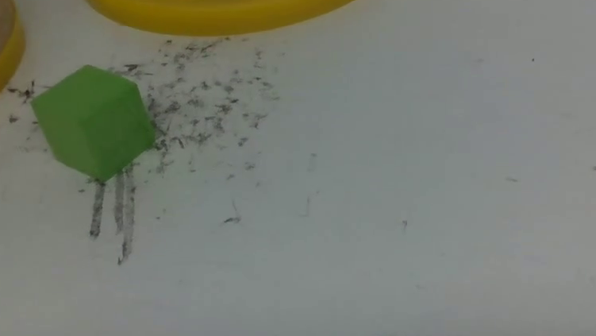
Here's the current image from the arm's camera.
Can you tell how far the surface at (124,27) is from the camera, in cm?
43.7 cm from the camera.

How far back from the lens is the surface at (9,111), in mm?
Depth: 382 mm.

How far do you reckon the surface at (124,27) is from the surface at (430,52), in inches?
About 7.2 in.

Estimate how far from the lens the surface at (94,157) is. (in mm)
320 mm or so.

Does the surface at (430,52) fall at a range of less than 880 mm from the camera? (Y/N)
Y

